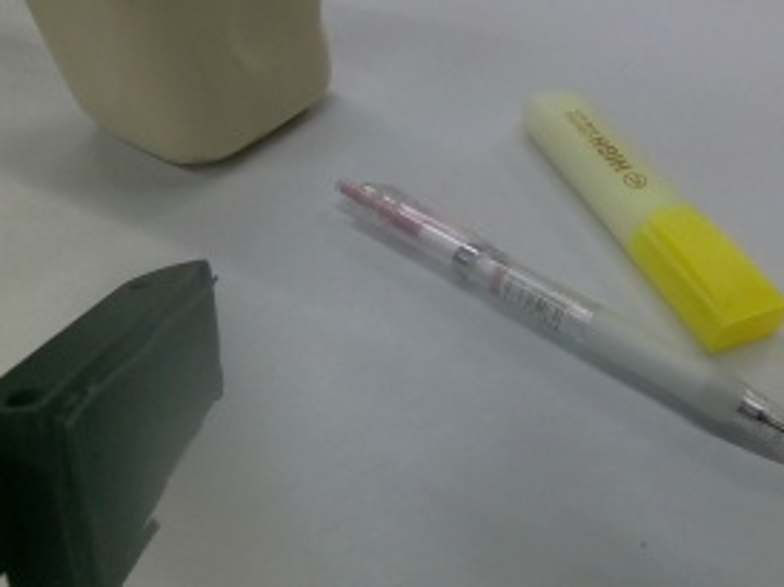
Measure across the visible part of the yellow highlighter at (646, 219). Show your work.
True size ≈ 2.2 cm
Endpoints: (622, 242), (678, 192)
Apparent size = √((678 − 622)² + (242 − 192)²) = 75 px
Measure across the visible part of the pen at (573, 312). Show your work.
True size ≈ 1.4 cm
Endpoints: (558, 341), (583, 296)
Apparent size = √((583 − 558)² + (341 − 296)²) = 51 px
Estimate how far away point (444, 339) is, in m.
0.166
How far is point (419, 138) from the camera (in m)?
0.237
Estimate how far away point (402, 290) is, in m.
0.179
